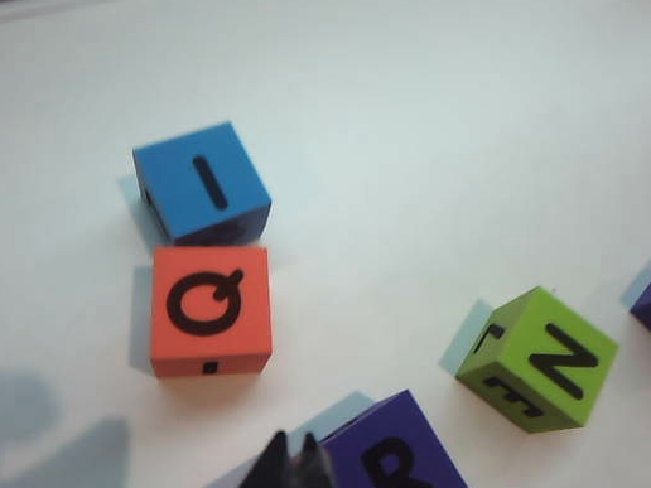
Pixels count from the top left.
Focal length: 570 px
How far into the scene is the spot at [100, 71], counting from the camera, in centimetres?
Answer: 35 cm.
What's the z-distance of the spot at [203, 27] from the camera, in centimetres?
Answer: 37 cm.
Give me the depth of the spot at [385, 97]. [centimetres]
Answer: 38 cm.
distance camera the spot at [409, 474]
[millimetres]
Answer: 245 mm.
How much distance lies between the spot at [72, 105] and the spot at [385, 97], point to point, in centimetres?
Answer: 19 cm.
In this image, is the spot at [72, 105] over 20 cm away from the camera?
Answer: Yes.
